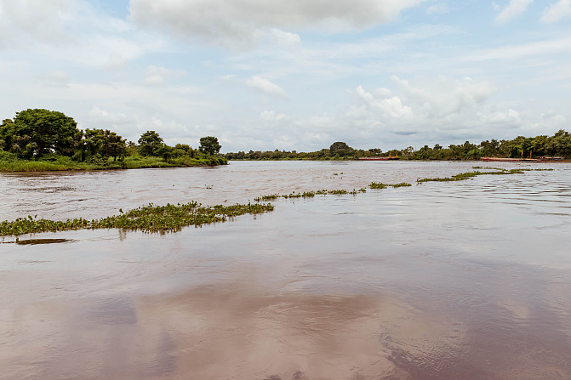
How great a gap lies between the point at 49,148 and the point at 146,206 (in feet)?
203

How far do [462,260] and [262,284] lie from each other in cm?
530

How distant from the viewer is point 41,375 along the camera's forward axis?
4.63m

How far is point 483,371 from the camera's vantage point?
470cm

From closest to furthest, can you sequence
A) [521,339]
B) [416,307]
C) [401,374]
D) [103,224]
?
1. [401,374]
2. [521,339]
3. [416,307]
4. [103,224]

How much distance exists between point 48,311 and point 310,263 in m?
5.64

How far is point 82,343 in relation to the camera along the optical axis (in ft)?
17.8

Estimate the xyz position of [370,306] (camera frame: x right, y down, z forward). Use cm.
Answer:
(152, 208, 678)

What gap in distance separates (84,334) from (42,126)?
75323mm

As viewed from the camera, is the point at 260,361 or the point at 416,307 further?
the point at 416,307

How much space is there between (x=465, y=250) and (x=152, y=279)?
27.6 feet

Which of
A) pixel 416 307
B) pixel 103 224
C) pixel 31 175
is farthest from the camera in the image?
pixel 31 175

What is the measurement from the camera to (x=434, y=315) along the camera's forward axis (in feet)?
20.8

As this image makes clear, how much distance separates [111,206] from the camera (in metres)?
21.5

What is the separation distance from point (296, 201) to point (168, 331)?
18.0 meters

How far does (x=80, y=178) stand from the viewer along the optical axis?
45.2 metres

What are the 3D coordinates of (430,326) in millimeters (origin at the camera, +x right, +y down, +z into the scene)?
(2274, 2145, 5981)

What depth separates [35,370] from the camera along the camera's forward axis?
4.75m

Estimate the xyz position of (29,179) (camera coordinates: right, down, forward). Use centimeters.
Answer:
(-2910, -112, 4362)

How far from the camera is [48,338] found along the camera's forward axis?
5570 millimetres

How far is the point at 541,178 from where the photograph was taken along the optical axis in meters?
47.8

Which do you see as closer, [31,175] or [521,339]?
[521,339]

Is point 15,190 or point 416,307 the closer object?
point 416,307
